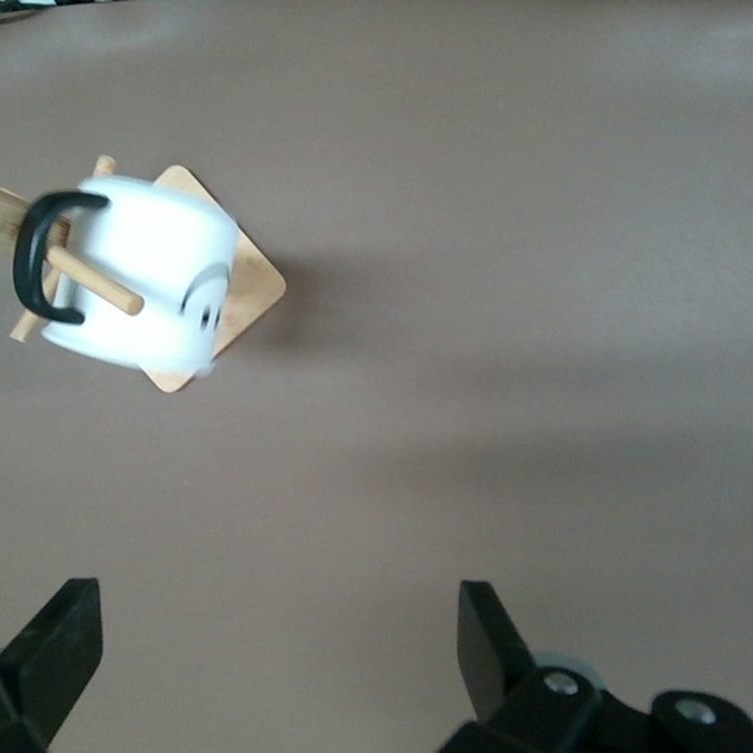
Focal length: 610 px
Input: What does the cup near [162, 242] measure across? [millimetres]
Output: About 108 millimetres across.
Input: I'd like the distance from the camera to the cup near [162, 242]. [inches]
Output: The depth is 11.9 inches.
